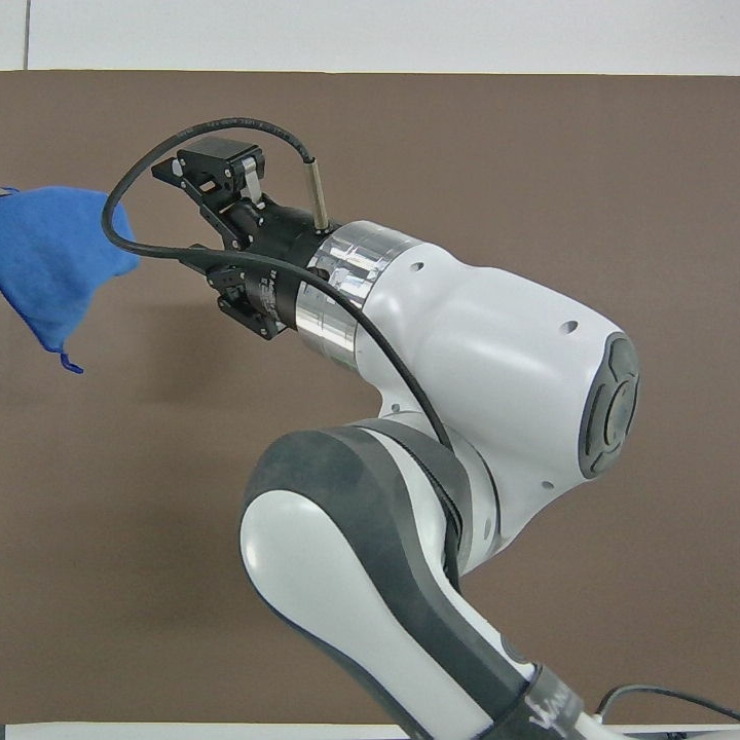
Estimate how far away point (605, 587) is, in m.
0.827
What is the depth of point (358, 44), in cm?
91.2
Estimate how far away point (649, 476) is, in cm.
84.2
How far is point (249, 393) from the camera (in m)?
0.851
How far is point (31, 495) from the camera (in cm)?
84.1
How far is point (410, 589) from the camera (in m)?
0.291
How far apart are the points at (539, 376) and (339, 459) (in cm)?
9.8
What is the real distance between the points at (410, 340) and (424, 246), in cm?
6.5
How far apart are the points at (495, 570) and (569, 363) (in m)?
0.583
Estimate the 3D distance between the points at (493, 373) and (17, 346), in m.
0.688
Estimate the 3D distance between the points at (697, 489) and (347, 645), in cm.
69.5
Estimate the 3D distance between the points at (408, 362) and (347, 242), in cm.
8.2
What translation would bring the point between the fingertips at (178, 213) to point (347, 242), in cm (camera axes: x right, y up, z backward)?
12.3, -4.8, 14.1
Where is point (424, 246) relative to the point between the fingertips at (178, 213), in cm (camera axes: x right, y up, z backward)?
16.6, -5.1, 14.5
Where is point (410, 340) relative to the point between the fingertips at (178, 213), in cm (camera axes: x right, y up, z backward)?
15.3, -10.5, 17.9
